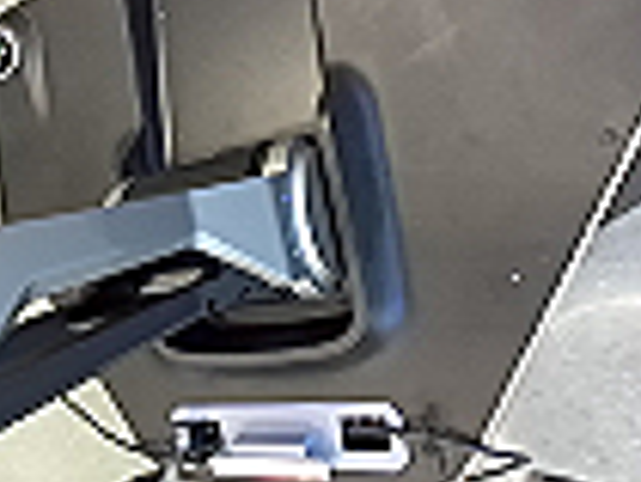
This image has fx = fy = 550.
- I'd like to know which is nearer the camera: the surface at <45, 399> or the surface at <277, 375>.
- the surface at <45, 399>
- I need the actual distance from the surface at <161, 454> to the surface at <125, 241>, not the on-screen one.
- 14.7 inches
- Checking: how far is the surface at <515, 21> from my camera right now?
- 15.5 inches
